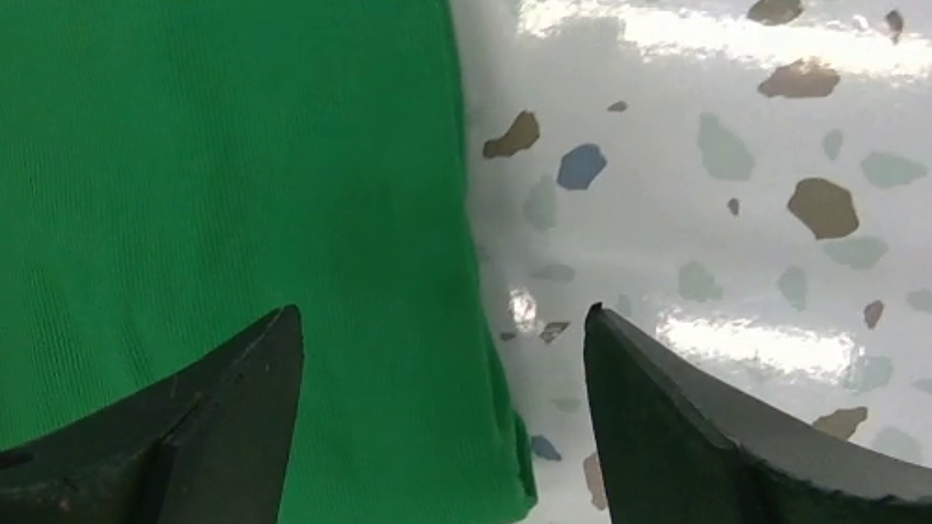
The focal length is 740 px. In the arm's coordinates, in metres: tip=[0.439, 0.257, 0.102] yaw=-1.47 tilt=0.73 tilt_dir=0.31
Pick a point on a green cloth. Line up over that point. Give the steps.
Green cloth: at (161, 124)
Going straight down, the gripper lands at: (484, 263)
Gap right in the image ≈ -0.100 m
Gap up in the image ≈ 0.039 m
Image right, in the arm's axes = (cos(yaw), sin(yaw)) = (cos(-1.47), sin(-1.47)) = (0.101, -0.995)
Image up, in the arm's axes = (-sin(yaw), cos(yaw)) = (0.995, 0.101)
Move = gap right * image right + gap up * image up = -0.100 * (0.101, -0.995) + 0.039 * (0.995, 0.101) = (0.029, 0.103) m
New position = tip + move = (0.439, 0.257) + (0.029, 0.103) = (0.468, 0.360) m
Distance to move = sqrt(0.029^2 + 0.103^2) = 0.107 m
Lined up to begin with (within 0.02 m)? 0.107 >= 0.02, so no
